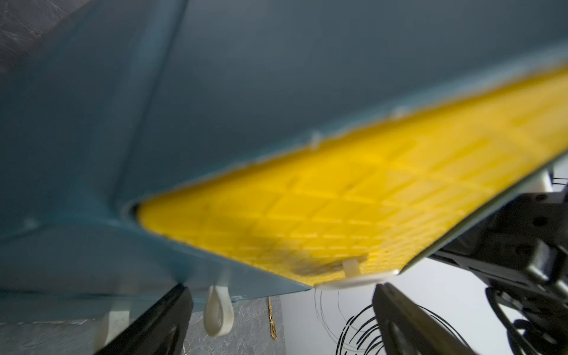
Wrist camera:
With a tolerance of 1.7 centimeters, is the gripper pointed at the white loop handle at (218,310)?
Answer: no
